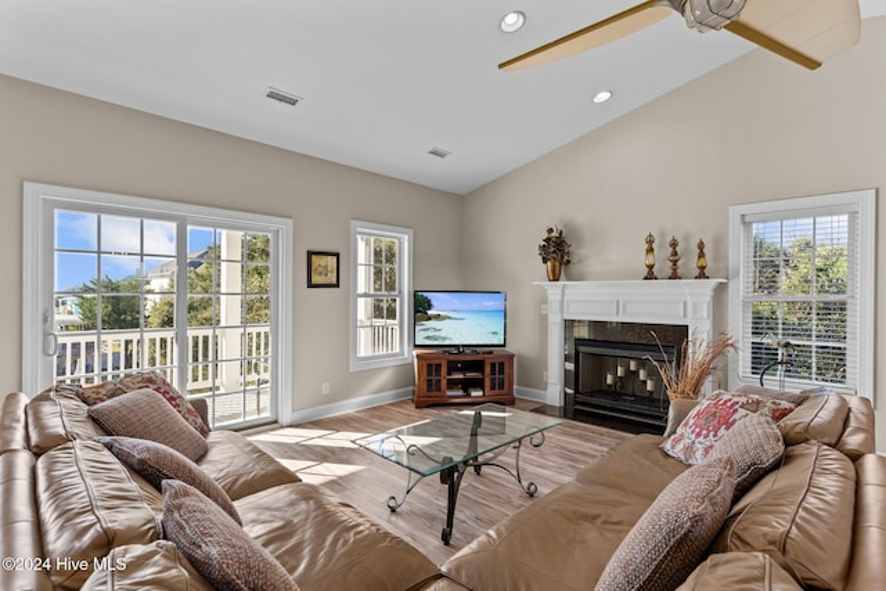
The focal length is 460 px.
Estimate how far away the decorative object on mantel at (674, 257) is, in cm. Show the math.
Edges: (674, 235), (674, 279)
Actual size ≈ 40.8 cm
Size in pixels = 279 - 235 = 44 px
Distance = focal length * actual size / size in pixels = 460 * 40.8 / 44 = 426.5 cm
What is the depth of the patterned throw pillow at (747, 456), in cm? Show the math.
Edges: (704, 461), (760, 412)
Actual size ≈ 25.7 cm
Size in pixels = sqrt((760 - 704)^2 + (461 - 412)^2) = 74 px
Distance = focal length * actual size / size in pixels = 460 * 25.7 / 74 = 159.8 cm
